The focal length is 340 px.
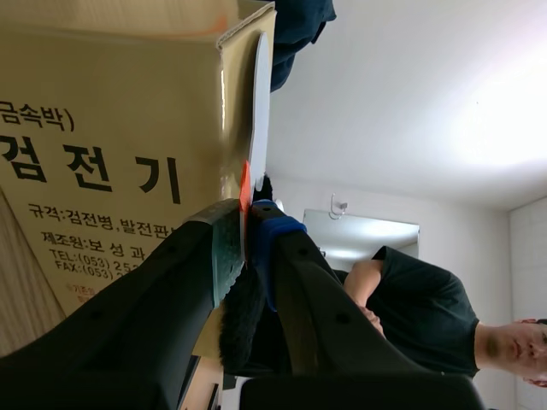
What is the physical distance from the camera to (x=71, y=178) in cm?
12.8

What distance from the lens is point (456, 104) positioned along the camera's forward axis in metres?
1.42

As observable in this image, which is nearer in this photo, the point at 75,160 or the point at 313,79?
the point at 75,160

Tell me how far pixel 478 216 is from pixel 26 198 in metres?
2.67

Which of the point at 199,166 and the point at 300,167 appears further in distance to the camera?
the point at 300,167

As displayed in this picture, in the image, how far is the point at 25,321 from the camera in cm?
17.7

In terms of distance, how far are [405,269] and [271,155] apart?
1.45 m

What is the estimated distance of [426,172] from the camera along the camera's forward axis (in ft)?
6.63

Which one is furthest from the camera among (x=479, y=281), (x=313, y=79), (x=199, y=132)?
(x=479, y=281)

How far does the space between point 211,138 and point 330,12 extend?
1.965ft

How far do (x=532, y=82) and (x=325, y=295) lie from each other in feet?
5.11

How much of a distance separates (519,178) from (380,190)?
827mm

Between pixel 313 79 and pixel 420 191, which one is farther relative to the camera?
pixel 420 191

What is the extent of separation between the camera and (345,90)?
146.3 cm

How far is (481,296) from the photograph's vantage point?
2.22 m

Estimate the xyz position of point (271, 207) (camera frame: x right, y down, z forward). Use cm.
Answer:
(-0.3, 0.2, 12.2)

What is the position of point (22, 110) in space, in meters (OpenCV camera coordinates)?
(-0.088, -0.032, 0.113)

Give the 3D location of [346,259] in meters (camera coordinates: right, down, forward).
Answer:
(0.520, 0.434, 2.575)

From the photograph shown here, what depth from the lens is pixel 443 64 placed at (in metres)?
1.23

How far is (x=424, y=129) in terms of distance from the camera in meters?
1.63

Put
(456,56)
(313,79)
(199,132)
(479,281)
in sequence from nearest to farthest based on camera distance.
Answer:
(199,132) → (456,56) → (313,79) → (479,281)

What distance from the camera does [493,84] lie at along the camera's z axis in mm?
1270
